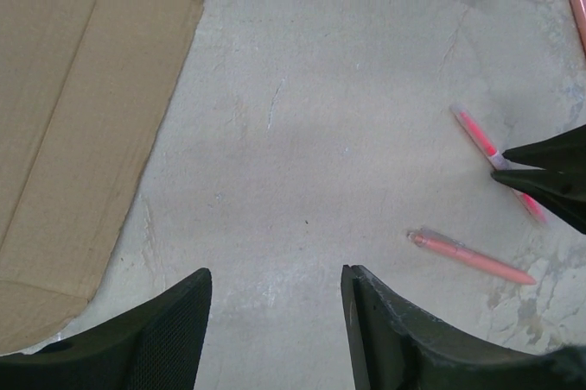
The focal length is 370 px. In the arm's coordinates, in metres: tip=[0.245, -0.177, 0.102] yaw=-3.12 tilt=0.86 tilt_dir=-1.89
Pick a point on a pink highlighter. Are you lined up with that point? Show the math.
Pink highlighter: pixel (480, 140)
Going straight down, the gripper lands at: (236, 242)
Error right in the picture ~ 0.197 m
Error up in the picture ~ 0.075 m
Picture right, in the arm's axes = (cos(yaw), sin(yaw)) = (cos(-3.12), sin(-3.12)) = (-1.000, -0.022)
Picture up, in the arm's axes = (-sin(yaw), cos(yaw)) = (0.022, -1.000)
Move = error right * picture right + error up * picture up = 0.197 * (-1.000, -0.022) + 0.075 * (0.022, -1.000) = (-0.195, -0.079) m
Goal = tip + move = (0.245, -0.177) + (-0.195, -0.079) = (0.050, -0.256) m
Length of the move = sqrt((-0.195)**2 + (-0.079)**2) = 0.210 m
Lined up (within 0.02 m)? 0.210 >= 0.02, so no
